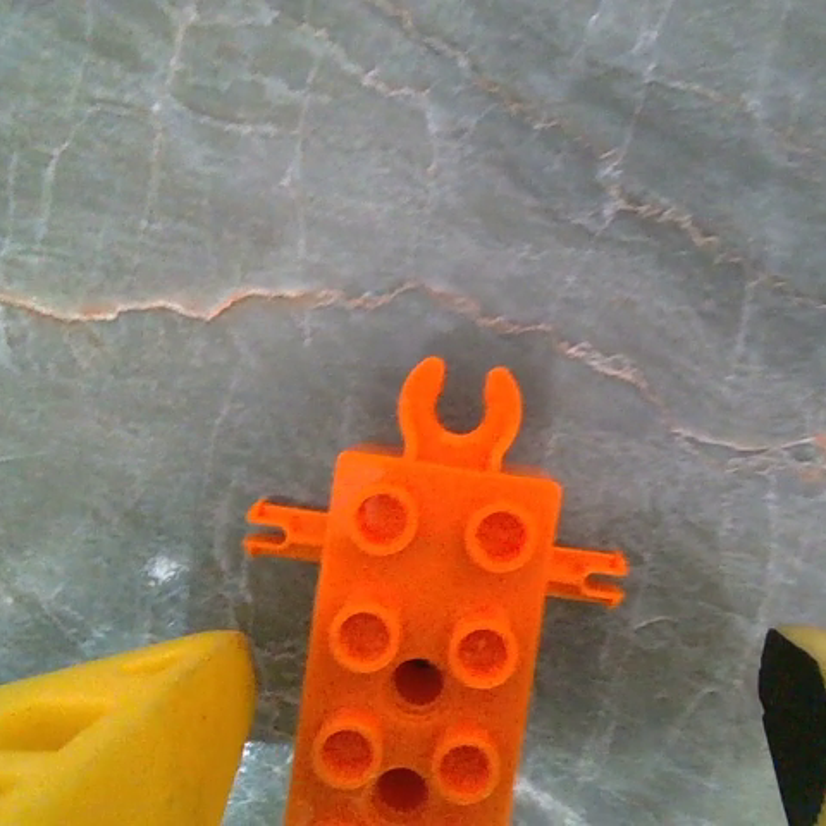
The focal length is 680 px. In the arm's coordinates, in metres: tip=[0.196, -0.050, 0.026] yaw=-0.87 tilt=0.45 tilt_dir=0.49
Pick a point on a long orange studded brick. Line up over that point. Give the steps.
Long orange studded brick: pixel (424, 639)
Where the gripper would land: (499, 665)
Error right in the picture ~ -0.010 m
Error up in the picture ~ 0.005 m
Picture right, in the arm's axes = (cos(yaw), sin(yaw)) = (cos(-0.87), sin(-0.87)) = (0.645, -0.764)
Picture up, in the arm's axes = (-sin(yaw), cos(yaw)) = (0.764, 0.645)
Move = error right * picture right + error up * picture up = -0.010 * (0.645, -0.764) + 0.005 * (0.764, 0.645) = (-0.003, 0.011) m
Goal = tip + move = (0.196, -0.050) + (-0.003, 0.011) = (0.193, -0.039) m
Distance to move = sqrt((-0.003)**2 + 0.011**2) = 0.011 m
Lined up before the move (within 0.02 m)? 0.011 < 0.02, so yes
